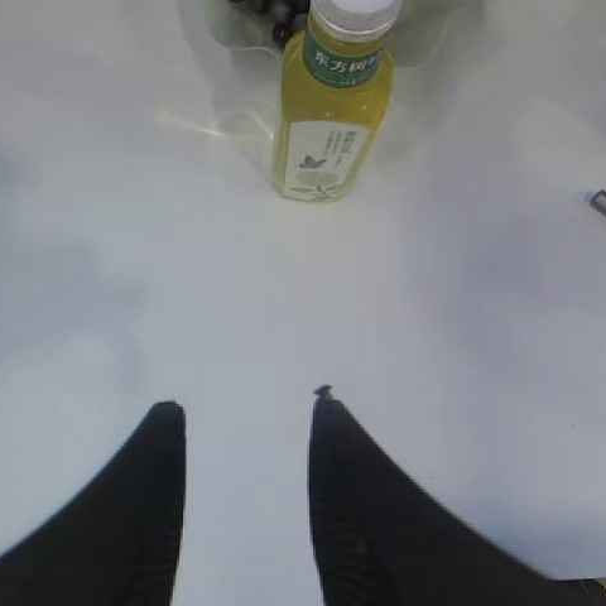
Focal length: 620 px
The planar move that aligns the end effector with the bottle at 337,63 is 1.8 in to the right and 2.5 in up.
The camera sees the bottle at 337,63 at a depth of 12.0 in.
